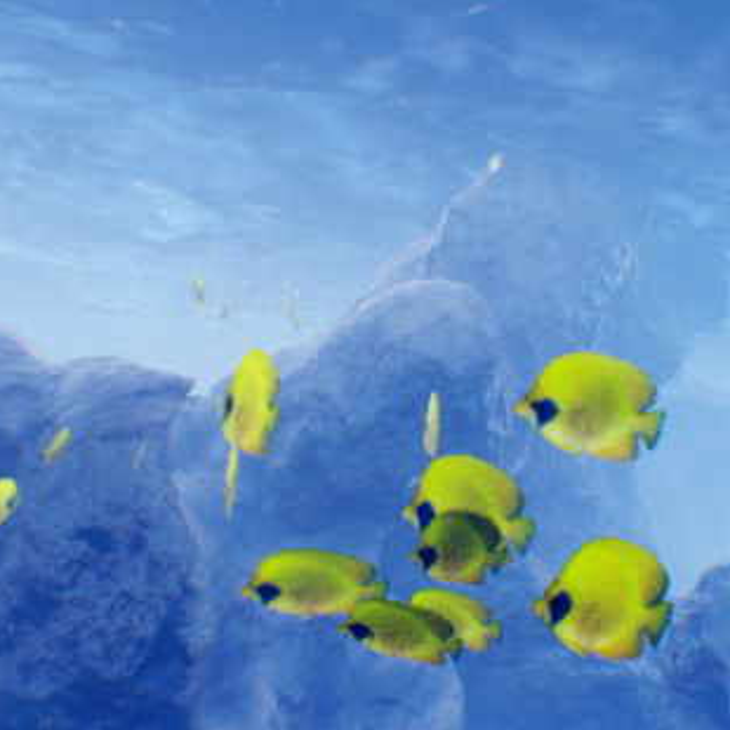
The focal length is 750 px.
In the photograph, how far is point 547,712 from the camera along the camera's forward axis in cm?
1120

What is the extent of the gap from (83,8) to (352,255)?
15.5 metres

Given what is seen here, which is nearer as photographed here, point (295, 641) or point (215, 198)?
point (295, 641)

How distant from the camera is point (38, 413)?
8.13 metres

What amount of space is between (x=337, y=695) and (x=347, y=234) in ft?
55.1

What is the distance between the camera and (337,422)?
1055 centimetres

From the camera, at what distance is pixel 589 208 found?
16.2m

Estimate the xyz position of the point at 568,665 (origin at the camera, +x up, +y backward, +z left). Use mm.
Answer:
(-4180, -10955, -2899)

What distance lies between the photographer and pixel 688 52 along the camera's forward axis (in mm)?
11970

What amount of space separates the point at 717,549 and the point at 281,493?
1057 inches

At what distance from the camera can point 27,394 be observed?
8.57 meters

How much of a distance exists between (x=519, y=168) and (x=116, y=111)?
916 cm

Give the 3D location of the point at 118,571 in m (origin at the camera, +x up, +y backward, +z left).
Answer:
(-1.88, -7.33, 2.28)

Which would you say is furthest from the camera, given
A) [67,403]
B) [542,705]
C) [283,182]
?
[283,182]

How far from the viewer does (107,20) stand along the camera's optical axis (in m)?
12.9

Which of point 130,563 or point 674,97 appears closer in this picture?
point 130,563

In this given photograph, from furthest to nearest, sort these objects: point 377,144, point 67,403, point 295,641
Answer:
point 377,144
point 295,641
point 67,403

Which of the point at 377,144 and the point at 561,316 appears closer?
the point at 561,316

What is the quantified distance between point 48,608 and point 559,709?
7.39m

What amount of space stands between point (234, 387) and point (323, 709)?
7.72 meters

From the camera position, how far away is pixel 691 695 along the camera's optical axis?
9.75 meters

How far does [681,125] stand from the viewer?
14.6 metres

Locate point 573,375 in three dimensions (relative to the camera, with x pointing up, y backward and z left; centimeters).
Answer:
(-4, -369, -103)
